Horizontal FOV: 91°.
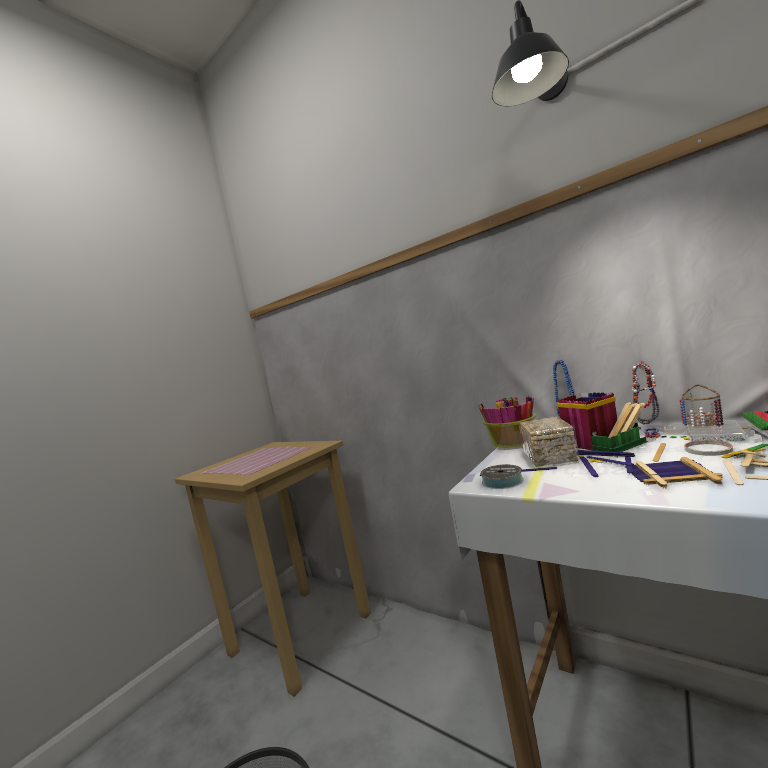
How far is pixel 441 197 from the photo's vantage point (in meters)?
1.174

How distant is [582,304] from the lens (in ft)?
3.223

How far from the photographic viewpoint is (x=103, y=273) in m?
1.380

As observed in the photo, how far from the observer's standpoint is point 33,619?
1.138 meters

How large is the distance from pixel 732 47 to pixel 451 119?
627 millimetres

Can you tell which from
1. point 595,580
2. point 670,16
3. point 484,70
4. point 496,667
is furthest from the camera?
point 496,667

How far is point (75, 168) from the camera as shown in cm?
134.7

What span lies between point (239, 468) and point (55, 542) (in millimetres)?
584

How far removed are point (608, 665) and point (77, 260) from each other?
7.160 ft

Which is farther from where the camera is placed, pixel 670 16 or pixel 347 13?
pixel 347 13

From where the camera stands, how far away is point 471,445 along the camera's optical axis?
1.243 meters

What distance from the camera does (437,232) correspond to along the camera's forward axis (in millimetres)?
1203

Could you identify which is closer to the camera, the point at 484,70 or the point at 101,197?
the point at 484,70

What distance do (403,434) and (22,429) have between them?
4.014 ft

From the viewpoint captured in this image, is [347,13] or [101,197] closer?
[347,13]

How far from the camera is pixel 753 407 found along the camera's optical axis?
0.827 m

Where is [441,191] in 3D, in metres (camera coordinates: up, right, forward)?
(0.603, 0.180, 1.171)

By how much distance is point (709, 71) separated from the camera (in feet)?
2.580

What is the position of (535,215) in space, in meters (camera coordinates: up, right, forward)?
(0.456, 0.410, 1.011)

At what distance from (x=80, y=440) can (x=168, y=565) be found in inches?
22.56

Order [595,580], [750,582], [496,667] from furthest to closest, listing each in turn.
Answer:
[496,667] → [595,580] → [750,582]

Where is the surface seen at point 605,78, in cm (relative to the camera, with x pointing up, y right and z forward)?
(72.6, 52.6, 88.8)

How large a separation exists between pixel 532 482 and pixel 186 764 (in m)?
1.295
